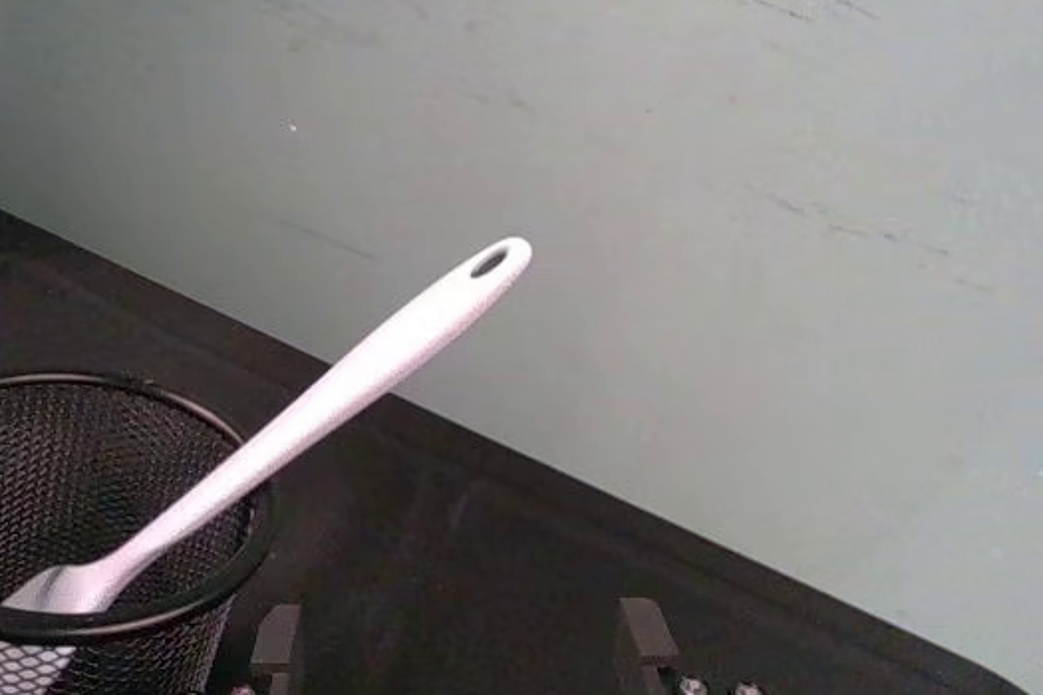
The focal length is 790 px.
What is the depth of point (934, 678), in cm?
37.8
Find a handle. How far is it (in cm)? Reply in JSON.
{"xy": [457, 298], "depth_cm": 19.3}
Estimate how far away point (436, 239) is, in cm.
74.3
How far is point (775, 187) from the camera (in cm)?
64.0
